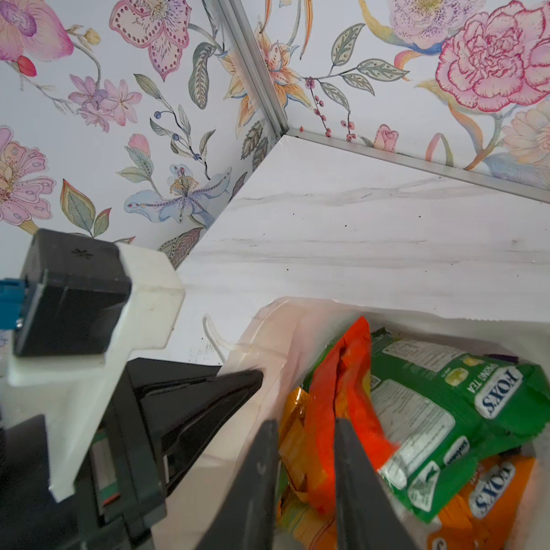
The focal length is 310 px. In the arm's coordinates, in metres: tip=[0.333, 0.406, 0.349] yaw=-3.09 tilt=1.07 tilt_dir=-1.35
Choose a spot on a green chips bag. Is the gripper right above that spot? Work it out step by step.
Green chips bag: at (459, 405)
Spot straight below the gripper: (386, 464)
Offset right in the picture: about 0.066 m
Offset up in the picture: about 0.026 m
Picture right, in the arm's axes = (cos(yaw), sin(yaw)) = (cos(-3.09), sin(-3.09)) = (-0.999, -0.052)
Picture up, in the arm's axes = (-sin(yaw), cos(yaw)) = (0.052, -0.999)
Move = offset right * picture right + offset up * picture up = 0.066 * (-0.999, -0.052) + 0.026 * (0.052, -0.999) = (-0.065, -0.029) m
New position = tip + move = (0.333, 0.406) + (-0.065, -0.029) = (0.268, 0.377) m
Distance to move = sqrt((-0.065)^2 + (-0.029)^2) = 0.071 m
Lined up (within 0.02 m)? 0.071 >= 0.02, so no
